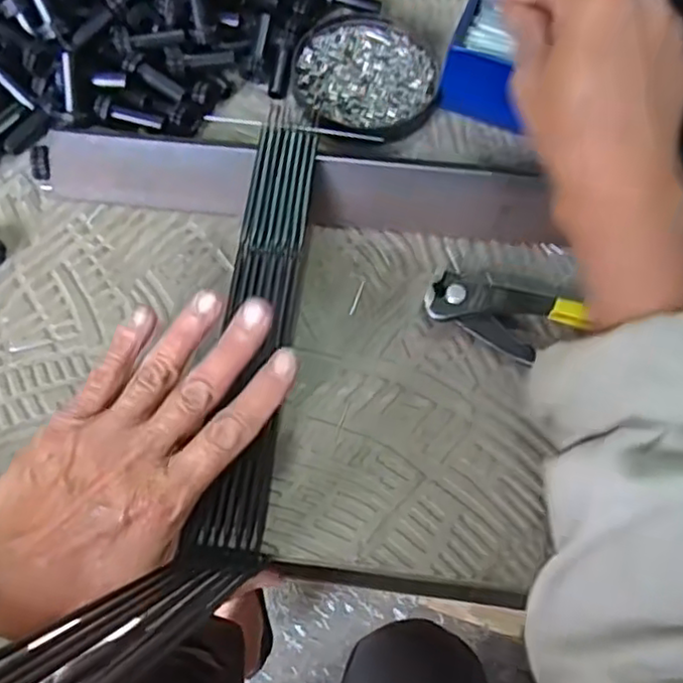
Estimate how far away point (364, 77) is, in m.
0.394
